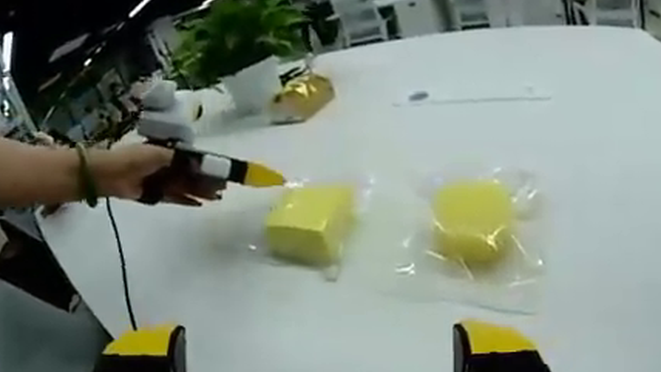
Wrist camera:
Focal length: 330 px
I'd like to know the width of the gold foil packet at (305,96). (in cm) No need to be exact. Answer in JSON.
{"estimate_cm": 9}

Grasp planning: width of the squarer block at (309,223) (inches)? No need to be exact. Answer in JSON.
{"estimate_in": 4}

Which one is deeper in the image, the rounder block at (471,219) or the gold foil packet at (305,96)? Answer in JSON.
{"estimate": "gold foil packet"}

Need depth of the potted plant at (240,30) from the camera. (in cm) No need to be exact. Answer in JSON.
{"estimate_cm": 72}

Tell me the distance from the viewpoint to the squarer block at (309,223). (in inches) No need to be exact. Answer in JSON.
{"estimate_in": 12}

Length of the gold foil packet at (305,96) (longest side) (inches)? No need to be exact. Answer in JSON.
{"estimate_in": 6}

